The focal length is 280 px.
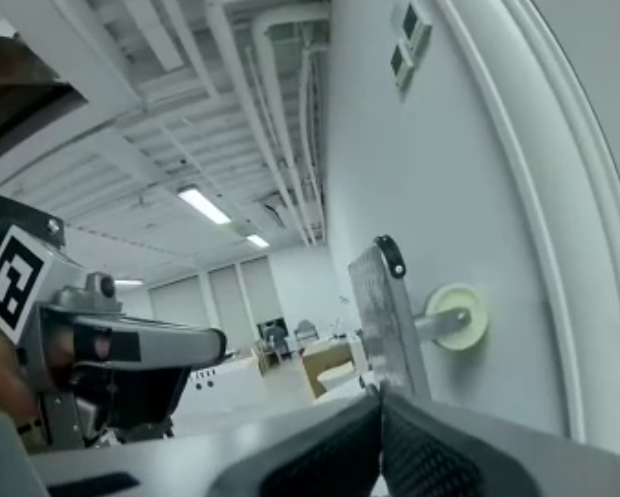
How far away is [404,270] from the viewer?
1.322ft

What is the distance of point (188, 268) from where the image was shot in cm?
451.5

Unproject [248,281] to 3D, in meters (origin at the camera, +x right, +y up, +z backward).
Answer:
(-0.958, -0.504, -4.382)

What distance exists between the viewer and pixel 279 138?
82.87 inches

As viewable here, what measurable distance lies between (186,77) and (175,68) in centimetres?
9.7

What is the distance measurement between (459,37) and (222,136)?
2359mm

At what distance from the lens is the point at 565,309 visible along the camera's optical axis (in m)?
0.23

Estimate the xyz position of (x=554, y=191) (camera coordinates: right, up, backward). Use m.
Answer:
(0.259, 0.066, -0.223)

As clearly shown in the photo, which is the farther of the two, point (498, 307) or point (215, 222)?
point (215, 222)

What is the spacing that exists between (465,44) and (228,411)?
16.146ft

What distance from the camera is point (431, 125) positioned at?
500mm

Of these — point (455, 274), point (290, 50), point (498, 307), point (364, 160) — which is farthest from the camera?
point (290, 50)

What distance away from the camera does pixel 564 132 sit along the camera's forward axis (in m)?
0.20

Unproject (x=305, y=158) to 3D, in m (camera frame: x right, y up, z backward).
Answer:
(-0.059, 0.825, -2.541)

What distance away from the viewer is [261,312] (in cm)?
430.0

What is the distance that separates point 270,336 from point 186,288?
5.727ft

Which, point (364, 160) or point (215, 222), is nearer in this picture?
point (364, 160)

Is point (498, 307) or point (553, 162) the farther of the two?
point (498, 307)

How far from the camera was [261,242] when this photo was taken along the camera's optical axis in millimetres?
4056

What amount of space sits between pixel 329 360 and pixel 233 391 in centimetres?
204.0

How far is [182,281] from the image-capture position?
482.9 cm

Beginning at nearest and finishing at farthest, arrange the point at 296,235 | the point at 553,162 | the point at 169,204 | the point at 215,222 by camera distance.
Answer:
the point at 553,162 → the point at 169,204 → the point at 215,222 → the point at 296,235

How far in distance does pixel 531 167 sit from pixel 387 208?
2.297ft
